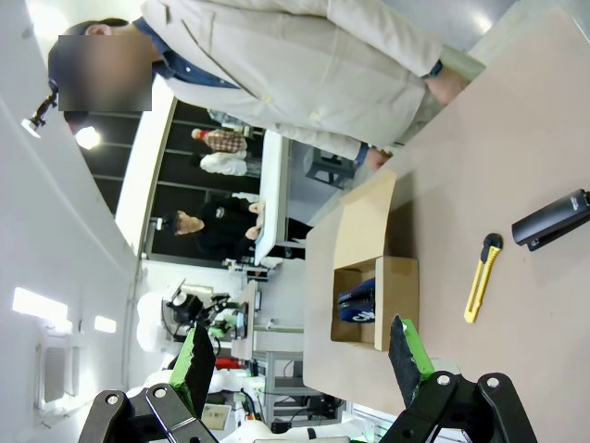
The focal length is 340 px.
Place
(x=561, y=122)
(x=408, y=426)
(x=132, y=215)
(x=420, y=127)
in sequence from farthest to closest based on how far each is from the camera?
(x=132, y=215)
(x=420, y=127)
(x=561, y=122)
(x=408, y=426)

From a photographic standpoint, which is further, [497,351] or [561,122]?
[497,351]

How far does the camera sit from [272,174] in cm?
228.1

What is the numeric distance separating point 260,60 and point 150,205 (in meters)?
6.093

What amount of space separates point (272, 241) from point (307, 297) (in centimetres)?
76.2

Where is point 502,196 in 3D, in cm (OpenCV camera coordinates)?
(31.9, -4.0, 45.3)

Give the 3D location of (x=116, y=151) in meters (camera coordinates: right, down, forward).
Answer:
(-3.630, -1.442, 6.137)

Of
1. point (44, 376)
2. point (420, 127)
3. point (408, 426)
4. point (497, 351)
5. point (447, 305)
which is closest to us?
point (408, 426)

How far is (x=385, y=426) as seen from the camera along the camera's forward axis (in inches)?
33.83

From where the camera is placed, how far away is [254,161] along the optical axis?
5356mm

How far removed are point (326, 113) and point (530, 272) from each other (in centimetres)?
56.8

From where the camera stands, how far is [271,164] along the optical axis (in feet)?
7.651

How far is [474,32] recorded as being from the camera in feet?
4.939

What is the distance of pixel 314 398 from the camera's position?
265.5 centimetres

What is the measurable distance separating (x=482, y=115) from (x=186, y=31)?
606 mm

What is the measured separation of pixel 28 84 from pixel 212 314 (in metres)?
2.225

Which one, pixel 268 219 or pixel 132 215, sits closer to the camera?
pixel 268 219

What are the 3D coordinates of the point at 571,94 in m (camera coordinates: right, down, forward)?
(0.371, -0.173, 0.319)

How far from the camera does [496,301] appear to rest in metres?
0.437

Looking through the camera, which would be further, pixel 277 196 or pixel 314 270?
pixel 277 196

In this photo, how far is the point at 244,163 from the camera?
5409 millimetres

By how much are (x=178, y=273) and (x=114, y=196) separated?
76.82 inches

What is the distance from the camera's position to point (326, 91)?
0.719 m
